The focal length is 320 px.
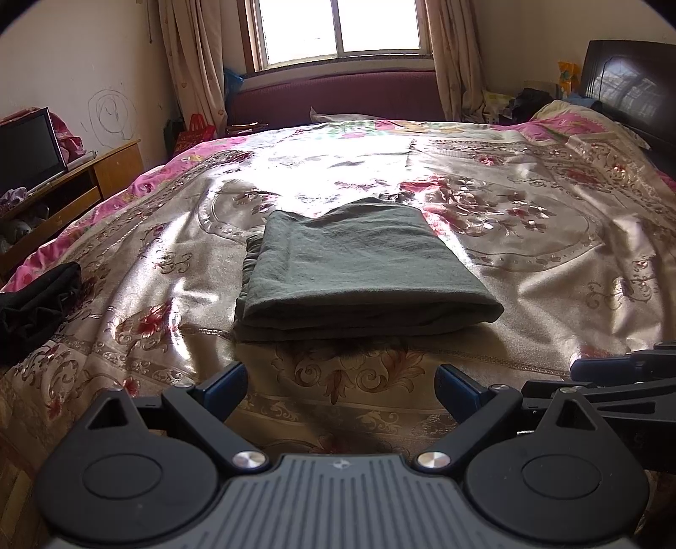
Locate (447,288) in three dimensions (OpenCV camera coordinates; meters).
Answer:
(0.077, -0.003, 0.218)

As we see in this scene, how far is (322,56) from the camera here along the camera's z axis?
2.062 meters

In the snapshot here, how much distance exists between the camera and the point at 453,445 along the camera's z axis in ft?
0.203

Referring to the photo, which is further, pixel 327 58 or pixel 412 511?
pixel 327 58

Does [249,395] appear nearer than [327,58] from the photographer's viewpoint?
Yes

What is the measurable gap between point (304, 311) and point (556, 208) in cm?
48.7

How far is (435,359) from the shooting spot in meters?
0.198

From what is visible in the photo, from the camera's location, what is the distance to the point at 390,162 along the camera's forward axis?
670 mm

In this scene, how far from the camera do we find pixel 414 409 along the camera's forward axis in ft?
0.586

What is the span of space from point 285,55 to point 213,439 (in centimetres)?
289.9

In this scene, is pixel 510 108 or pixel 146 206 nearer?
pixel 146 206

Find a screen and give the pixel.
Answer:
(30, 156)

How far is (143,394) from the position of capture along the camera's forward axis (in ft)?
0.702

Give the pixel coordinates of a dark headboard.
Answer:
(630,80)

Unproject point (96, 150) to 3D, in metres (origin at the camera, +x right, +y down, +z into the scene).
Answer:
(-1.642, -0.955, 1.480)

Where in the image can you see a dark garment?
(34, 304)

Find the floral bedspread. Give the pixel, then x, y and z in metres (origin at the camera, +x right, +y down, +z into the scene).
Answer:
(549, 262), at (0.251, -0.036, 0.317)

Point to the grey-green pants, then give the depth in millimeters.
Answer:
[355, 270], 269 millimeters

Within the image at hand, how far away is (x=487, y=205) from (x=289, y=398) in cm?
43.2

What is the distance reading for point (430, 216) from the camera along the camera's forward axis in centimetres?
42.8

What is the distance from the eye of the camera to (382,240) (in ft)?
1.038

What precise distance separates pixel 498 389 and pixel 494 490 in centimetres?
4.7
